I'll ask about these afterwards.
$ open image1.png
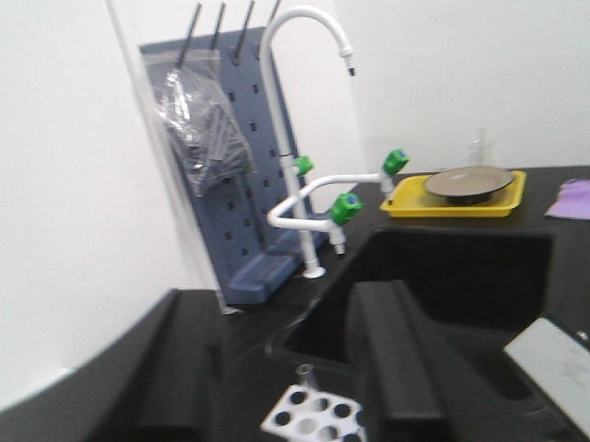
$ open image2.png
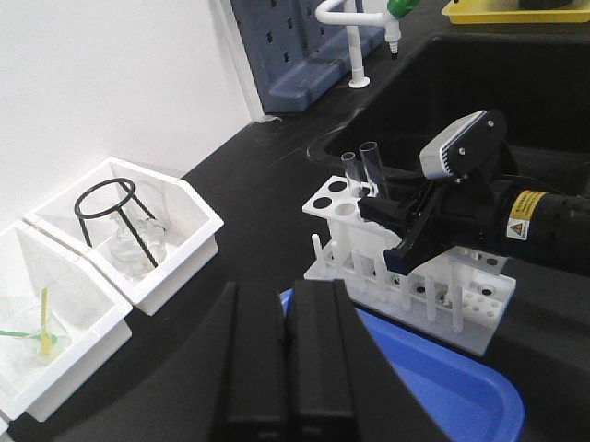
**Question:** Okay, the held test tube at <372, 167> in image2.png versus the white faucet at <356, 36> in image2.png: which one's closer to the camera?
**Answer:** The held test tube is closer.

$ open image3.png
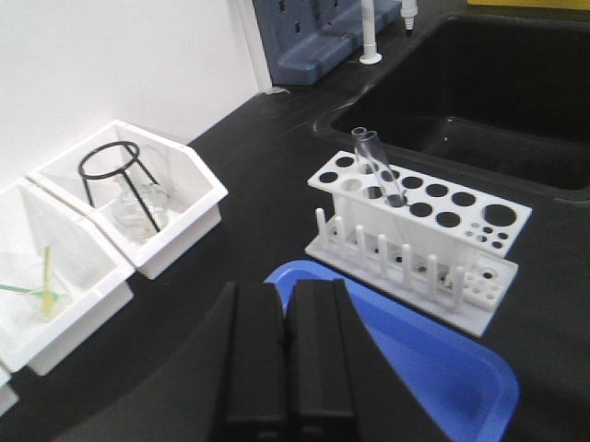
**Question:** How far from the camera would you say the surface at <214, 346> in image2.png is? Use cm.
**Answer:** About 9.2 centimeters.

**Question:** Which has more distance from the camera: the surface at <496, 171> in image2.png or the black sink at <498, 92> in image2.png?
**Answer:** The black sink at <498, 92> in image2.png is further away.

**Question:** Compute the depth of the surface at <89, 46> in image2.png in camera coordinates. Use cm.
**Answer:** Maybe 66.0 centimeters.

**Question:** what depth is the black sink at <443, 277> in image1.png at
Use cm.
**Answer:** It's about 108.3 centimeters away.

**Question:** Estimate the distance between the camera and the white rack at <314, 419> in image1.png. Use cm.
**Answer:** 51.5 centimeters, roughly.

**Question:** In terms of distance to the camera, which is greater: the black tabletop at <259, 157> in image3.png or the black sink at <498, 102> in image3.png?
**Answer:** the black sink

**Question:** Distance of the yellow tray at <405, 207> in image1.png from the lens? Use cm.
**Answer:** I'd say 119.2 centimeters.

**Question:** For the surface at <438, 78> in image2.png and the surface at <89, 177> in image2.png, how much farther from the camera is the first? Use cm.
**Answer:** Around 38.0 centimeters, I think.

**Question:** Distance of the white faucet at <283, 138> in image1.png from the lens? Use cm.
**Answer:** I'd say 91.3 centimeters.

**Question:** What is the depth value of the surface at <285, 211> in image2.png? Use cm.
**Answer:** About 69.7 centimeters.

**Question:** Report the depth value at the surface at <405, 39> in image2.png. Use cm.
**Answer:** 107.9 centimeters, roughly.

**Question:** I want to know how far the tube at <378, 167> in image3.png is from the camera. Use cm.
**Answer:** Depth: 52.3 centimeters.

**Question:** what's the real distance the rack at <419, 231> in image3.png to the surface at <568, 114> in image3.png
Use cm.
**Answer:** Straight line: 67.9 centimeters.

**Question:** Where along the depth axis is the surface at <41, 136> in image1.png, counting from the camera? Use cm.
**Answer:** 68.1 centimeters, roughly.

